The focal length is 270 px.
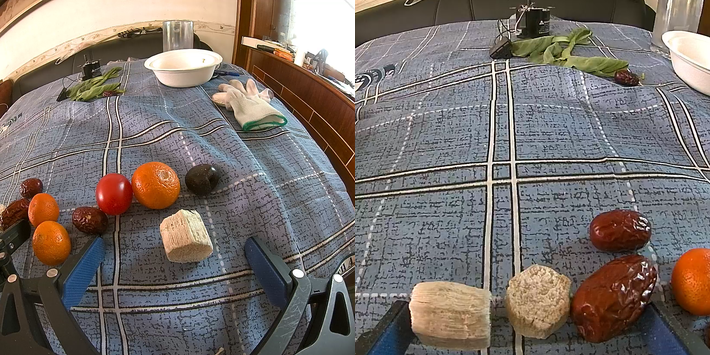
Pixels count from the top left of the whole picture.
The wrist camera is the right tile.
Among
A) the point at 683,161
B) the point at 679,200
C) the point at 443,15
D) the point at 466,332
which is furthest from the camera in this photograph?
the point at 443,15

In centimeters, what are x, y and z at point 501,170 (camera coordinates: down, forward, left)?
(-0.5, 16.8, 2.0)

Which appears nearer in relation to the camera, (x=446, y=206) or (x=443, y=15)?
(x=446, y=206)

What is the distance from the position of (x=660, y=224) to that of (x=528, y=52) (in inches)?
11.17

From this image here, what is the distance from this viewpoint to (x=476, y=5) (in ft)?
3.423

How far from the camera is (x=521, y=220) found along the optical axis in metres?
0.141

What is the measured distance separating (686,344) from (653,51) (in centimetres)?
46.1

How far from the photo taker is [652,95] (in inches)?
8.62

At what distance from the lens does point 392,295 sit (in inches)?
4.21

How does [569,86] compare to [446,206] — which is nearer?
[446,206]

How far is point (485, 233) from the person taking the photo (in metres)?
0.135

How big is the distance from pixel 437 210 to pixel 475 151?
0.054 metres

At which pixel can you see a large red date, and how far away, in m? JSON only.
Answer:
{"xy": [613, 296], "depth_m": 0.089}

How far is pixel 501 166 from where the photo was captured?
0.170m

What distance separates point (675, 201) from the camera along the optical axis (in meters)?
0.151

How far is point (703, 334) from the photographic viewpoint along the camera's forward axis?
3.58 inches

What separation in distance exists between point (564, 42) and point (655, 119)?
22.4cm

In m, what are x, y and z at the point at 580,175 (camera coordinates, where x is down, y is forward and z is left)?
(-0.002, 0.165, -0.030)
